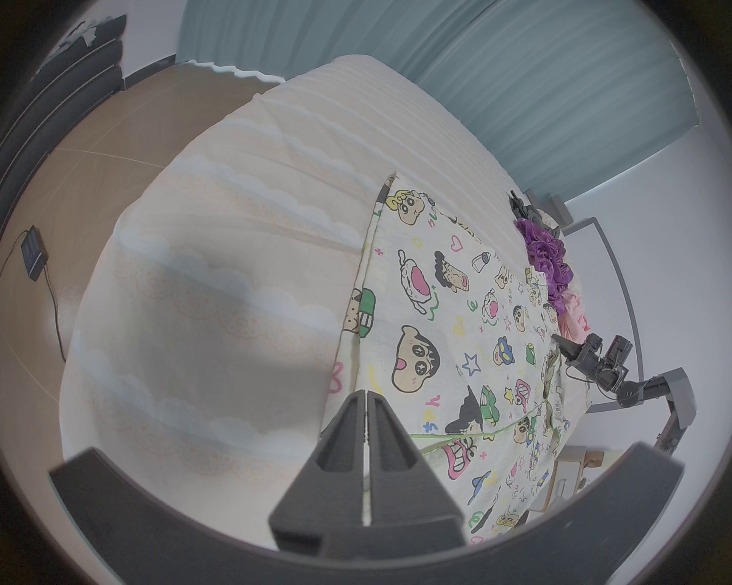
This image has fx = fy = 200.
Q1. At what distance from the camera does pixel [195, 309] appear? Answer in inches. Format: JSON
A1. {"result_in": 3.5}

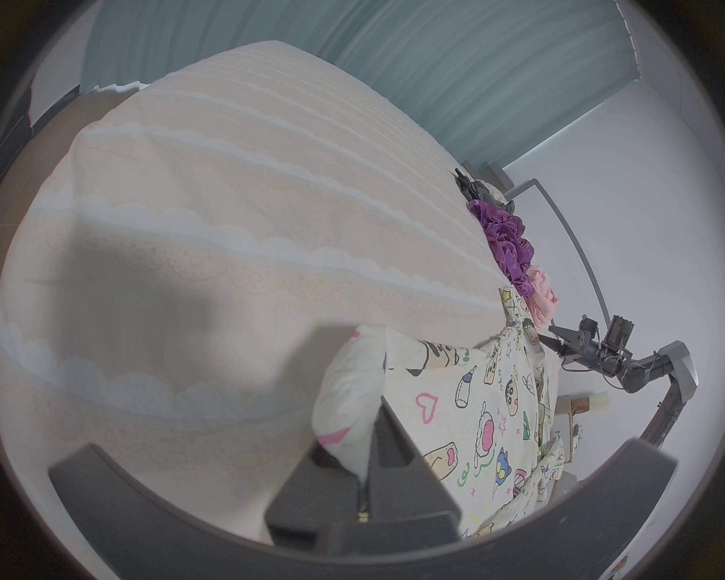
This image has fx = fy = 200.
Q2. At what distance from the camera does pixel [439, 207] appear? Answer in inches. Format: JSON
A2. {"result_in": 12.0}

